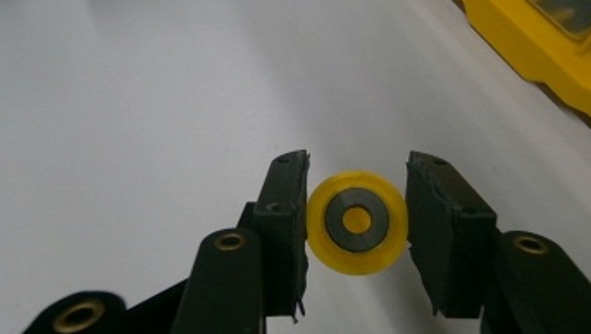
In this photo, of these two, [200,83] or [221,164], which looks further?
[200,83]

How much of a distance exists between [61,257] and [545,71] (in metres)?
0.242

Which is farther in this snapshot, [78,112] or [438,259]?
[78,112]

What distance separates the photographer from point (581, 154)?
0.548 ft

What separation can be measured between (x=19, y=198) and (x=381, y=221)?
0.610 feet

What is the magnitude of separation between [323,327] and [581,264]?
0.109 m

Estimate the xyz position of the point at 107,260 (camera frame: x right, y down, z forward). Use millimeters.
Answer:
(-82, 41, 172)

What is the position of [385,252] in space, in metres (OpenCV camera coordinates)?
(0.020, 0.019, 0.085)

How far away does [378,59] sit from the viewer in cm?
20.4

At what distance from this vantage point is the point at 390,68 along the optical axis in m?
0.201

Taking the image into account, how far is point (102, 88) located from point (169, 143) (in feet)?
0.194

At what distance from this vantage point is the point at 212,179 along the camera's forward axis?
183 mm

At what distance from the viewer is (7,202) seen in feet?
0.627

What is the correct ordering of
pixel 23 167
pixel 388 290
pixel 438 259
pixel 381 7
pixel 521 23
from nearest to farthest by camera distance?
pixel 438 259, pixel 388 290, pixel 521 23, pixel 23 167, pixel 381 7

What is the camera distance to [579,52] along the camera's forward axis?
0.530 ft

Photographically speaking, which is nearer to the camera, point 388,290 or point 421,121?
point 388,290

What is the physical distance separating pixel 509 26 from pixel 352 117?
93 millimetres

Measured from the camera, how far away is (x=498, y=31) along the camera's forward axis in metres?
0.189

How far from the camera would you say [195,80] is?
211 mm

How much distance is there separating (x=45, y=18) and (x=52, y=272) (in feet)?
0.561

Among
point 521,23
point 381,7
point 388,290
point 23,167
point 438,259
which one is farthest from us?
point 381,7

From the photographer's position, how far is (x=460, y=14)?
0.699 ft

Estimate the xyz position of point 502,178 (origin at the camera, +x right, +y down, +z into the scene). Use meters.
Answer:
(0.095, 0.005, 0.166)
